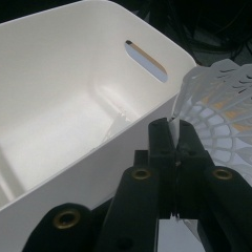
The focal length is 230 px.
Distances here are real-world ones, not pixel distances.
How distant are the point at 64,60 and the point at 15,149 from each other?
0.142 metres

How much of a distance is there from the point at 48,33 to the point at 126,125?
0.161 m

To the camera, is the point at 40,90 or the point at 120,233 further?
the point at 40,90

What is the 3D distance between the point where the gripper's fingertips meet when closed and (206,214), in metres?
0.048

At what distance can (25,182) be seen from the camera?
0.301 meters

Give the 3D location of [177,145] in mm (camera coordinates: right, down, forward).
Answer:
(20, 8, 87)

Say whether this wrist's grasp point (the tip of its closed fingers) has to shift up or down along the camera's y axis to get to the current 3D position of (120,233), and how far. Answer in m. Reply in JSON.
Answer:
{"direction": "down", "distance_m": 0.018}

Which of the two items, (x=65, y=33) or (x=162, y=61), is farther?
(x=65, y=33)

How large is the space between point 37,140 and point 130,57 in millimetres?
177

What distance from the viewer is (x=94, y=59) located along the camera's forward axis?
35.4 cm

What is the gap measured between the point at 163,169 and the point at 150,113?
0.113 m

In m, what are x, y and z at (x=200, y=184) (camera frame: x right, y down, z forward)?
(0.024, 0.019, 0.072)

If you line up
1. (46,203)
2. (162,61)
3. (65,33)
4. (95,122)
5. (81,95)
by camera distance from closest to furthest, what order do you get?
(46,203)
(162,61)
(65,33)
(95,122)
(81,95)

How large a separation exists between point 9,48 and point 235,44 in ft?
5.245

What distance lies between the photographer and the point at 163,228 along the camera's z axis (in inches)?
10.74

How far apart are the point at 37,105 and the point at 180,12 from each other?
4.286 feet

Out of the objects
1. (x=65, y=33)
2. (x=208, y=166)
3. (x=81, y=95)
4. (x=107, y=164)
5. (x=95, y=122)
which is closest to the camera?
(x=208, y=166)

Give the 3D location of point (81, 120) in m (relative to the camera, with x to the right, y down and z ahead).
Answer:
(-0.068, -0.009, 0.357)

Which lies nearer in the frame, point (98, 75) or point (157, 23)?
point (98, 75)

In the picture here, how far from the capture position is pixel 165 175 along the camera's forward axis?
0.258 feet

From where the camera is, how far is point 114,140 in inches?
6.98

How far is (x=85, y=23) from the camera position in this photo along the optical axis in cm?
30.7

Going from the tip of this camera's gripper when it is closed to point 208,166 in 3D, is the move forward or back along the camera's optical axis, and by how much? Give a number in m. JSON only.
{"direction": "back", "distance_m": 0.036}

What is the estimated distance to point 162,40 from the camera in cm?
25.6

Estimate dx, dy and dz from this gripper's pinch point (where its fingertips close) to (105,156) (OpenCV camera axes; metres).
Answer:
(-0.035, 0.019, 0.079)

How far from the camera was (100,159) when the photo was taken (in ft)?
0.605

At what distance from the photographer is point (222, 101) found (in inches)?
6.10
